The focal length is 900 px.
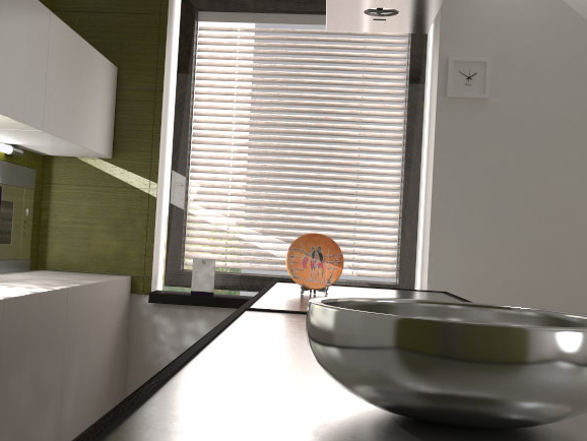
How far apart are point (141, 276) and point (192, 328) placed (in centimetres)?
34

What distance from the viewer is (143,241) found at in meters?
4.19

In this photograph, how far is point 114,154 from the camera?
13.8ft

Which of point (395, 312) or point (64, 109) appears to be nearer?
point (395, 312)

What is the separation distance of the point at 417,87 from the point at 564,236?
0.95 m

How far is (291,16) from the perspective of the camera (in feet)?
14.3

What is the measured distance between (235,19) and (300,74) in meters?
0.42

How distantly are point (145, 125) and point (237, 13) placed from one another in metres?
0.72

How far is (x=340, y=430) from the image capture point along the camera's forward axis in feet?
2.64

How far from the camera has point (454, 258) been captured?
159 inches

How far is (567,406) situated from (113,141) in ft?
11.8

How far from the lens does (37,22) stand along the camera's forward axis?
2997mm

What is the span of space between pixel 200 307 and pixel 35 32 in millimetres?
1646

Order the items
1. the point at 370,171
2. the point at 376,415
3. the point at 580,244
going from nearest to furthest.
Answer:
the point at 376,415
the point at 580,244
the point at 370,171

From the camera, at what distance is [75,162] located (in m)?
4.21

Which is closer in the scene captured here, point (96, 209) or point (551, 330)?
point (551, 330)

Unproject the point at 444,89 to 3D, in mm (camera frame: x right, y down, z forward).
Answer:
(664, -579, 4053)

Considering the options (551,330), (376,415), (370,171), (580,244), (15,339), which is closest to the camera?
(551,330)

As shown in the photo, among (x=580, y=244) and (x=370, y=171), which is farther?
(x=370, y=171)

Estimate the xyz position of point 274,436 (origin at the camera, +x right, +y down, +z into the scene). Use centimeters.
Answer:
(-2, 18, 76)

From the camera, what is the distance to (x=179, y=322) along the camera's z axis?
13.7 feet

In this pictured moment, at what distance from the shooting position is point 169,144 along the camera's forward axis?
14.6ft

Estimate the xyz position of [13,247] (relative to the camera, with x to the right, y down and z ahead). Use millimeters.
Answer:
(-1211, 117, 3819)
